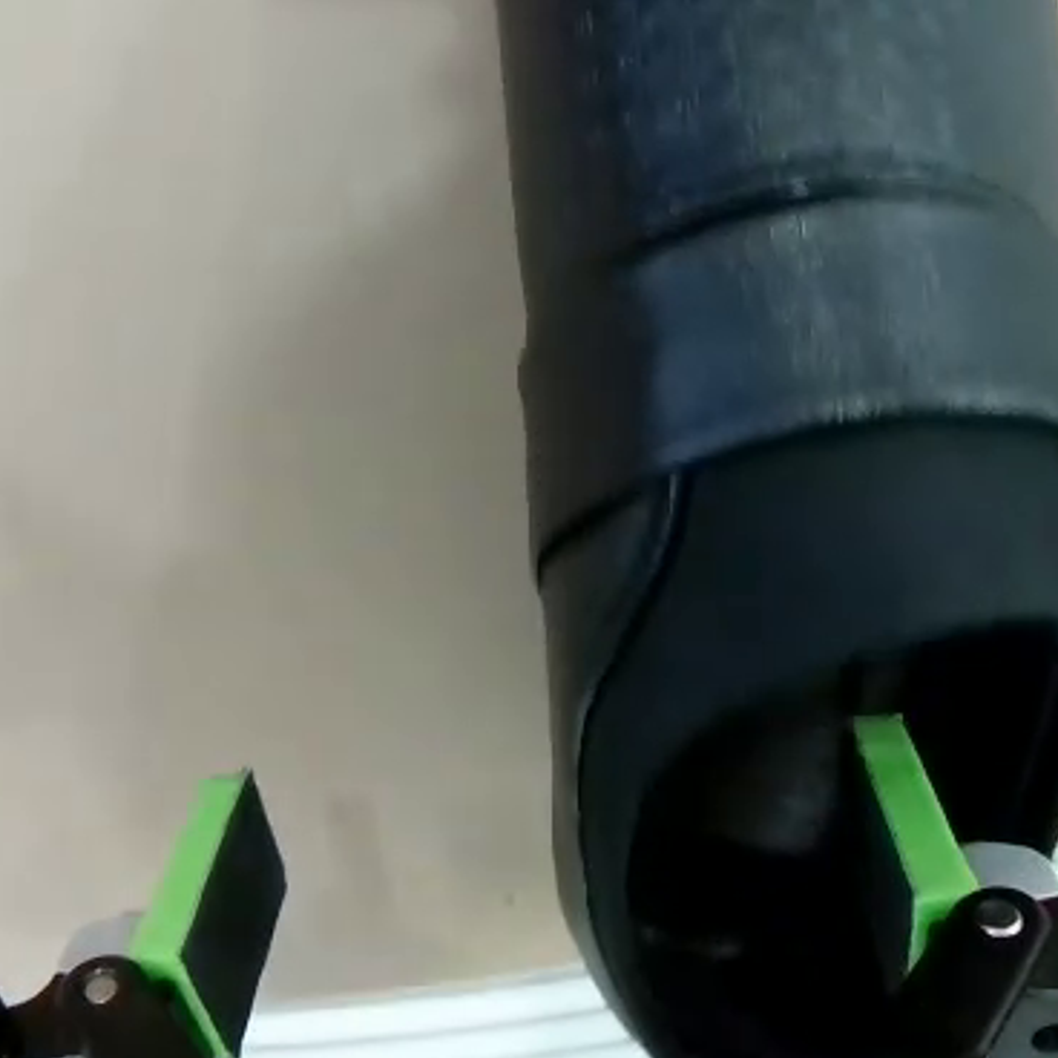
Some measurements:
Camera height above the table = 16.6 cm
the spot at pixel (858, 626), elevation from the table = 8.7 cm
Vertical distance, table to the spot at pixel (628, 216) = 5.9 cm
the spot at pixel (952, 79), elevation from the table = 5.9 cm
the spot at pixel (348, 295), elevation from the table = 0.0 cm
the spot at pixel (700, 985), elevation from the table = 7.9 cm
